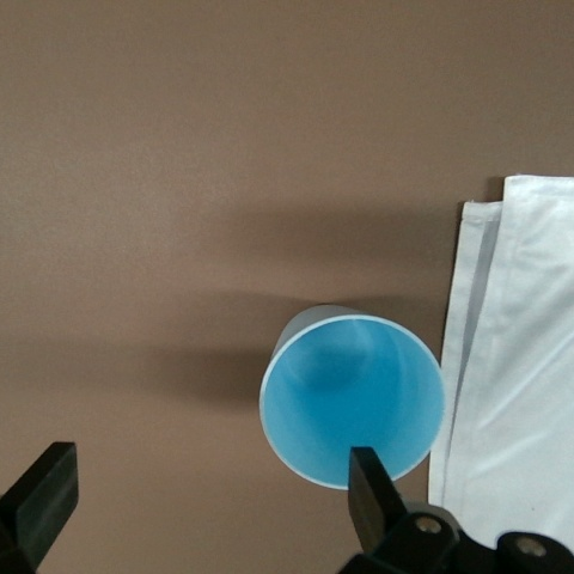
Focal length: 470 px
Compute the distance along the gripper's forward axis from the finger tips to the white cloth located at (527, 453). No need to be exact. approx. 4 inches
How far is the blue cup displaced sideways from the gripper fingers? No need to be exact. right 3 inches
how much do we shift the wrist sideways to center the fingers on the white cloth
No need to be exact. right 7 inches
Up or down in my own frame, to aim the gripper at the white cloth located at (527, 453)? down
